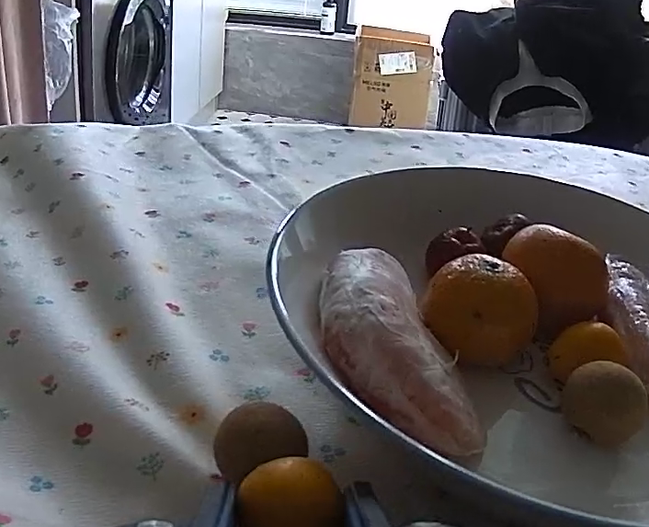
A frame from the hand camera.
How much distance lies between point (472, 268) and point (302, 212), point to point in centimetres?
6.2 cm.
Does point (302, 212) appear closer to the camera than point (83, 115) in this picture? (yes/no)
Yes.
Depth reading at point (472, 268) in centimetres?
22.3 cm.
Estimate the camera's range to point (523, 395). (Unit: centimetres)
22.0 cm.
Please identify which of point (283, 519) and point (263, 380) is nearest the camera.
Point (283, 519).
